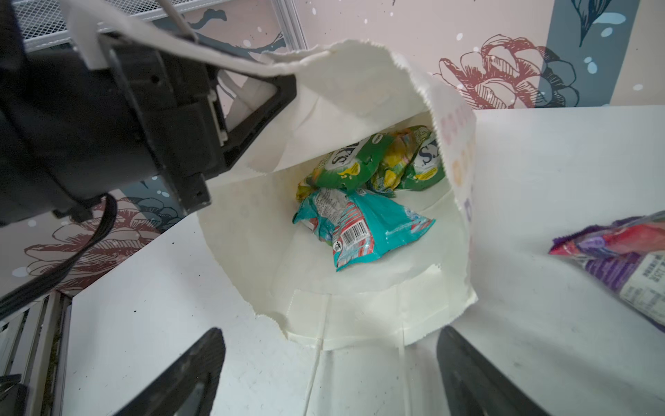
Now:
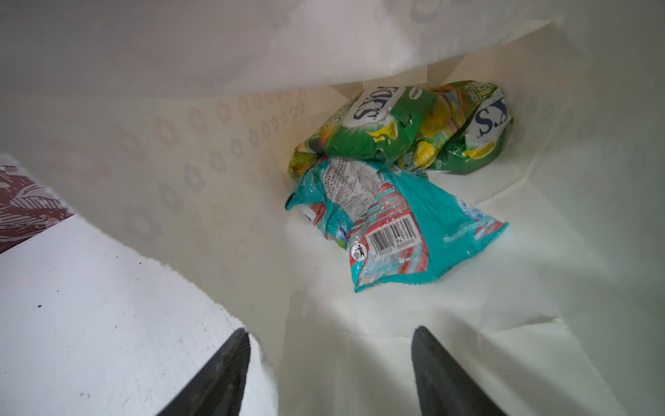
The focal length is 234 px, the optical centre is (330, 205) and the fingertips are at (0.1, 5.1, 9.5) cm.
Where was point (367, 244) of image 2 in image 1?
[341, 240]
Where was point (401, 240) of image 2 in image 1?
[358, 235]
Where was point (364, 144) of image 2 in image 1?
[336, 180]
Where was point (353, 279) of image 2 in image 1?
[334, 263]
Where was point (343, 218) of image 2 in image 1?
[330, 226]
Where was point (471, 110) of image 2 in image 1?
[415, 148]
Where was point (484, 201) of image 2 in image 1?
[428, 207]
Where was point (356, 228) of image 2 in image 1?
[335, 231]
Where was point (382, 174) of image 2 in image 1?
[348, 197]
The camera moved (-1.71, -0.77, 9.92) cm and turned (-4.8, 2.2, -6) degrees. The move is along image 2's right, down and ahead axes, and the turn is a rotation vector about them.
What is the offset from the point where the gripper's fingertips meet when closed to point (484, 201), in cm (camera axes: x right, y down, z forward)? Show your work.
In image 1: (428, 207)
Lens distortion: small
Without the rotation = (428, 207) rotated by (4.8, -2.2, 6) degrees = (418, 197)
Disparity in x = 418 − 484 = -66 px
Pixels from centre = 418 − 330 = 88 px
Depth = (focal length × move right − pixels from centre × move ahead) / disparity = (234 × (-1.71) − 88 × 9.92) / (-66) = (-400.14 − 872.96) / (-66) = -1273.1 / (-66) = 19.3 cm
Right of the camera = (x − centre x) × depth / focal length = (484 − 330) × 19.3 / 234 = 12.7 cm
Down from the camera = (y − centre y) × depth / focal length = (201 − 205) × 19.3 / 234 = -0.3 cm
Offset = (right, down, depth) − fingertips = (12.7, -0.3, 19.3) − (0.1, 5.1, 9.5) = (12.6, -5.4, 9.8) cm
Between the fingers? no
